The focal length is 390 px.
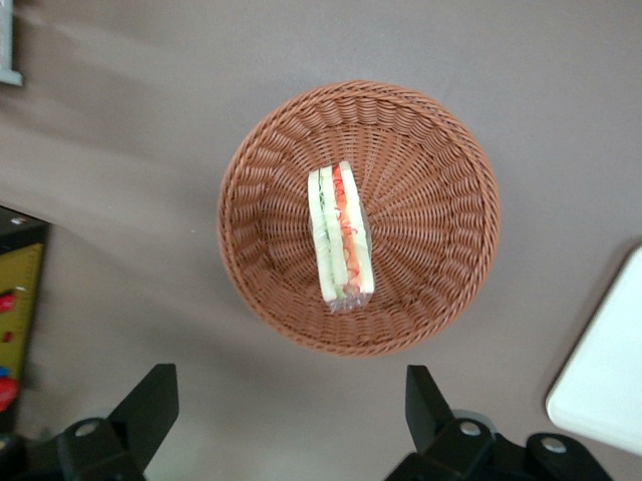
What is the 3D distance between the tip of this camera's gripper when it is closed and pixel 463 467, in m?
0.089

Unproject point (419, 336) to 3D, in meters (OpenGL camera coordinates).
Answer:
(0.107, -0.101, -0.435)

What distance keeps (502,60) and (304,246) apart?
0.293 m

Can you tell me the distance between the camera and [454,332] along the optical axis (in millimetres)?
489

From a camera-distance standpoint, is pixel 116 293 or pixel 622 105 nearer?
pixel 622 105

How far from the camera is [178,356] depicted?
514mm

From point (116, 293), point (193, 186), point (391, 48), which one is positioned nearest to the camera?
point (391, 48)

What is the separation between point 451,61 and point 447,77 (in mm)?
16

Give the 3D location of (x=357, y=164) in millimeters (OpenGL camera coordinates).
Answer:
(38, 90, -434)

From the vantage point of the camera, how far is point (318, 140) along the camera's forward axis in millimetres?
431

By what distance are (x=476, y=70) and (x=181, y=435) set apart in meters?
0.599

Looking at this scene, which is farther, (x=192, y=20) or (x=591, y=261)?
(x=591, y=261)

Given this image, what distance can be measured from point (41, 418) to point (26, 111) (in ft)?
1.363

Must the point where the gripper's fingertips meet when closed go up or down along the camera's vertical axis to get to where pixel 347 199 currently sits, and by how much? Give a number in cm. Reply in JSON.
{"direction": "up", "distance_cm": 9.8}

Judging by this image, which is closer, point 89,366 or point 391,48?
point 391,48

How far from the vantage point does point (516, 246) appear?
18.09 inches

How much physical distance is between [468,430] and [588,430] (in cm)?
54.9

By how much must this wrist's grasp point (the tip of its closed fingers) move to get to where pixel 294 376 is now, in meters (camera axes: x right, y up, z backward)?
(-0.027, -0.121, -0.352)

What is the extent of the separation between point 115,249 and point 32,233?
8.8cm

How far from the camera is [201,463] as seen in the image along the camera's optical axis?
0.556m

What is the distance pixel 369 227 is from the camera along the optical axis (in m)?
0.449

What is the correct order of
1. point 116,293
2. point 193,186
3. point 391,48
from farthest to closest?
point 116,293, point 193,186, point 391,48

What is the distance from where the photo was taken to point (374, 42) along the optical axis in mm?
411

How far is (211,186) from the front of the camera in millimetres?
457

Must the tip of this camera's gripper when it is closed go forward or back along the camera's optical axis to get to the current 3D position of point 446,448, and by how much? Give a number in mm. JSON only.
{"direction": "back", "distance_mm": 68}

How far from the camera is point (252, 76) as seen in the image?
16.72 inches

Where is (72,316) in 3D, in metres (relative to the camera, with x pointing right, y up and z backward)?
(-0.329, -0.092, -0.506)
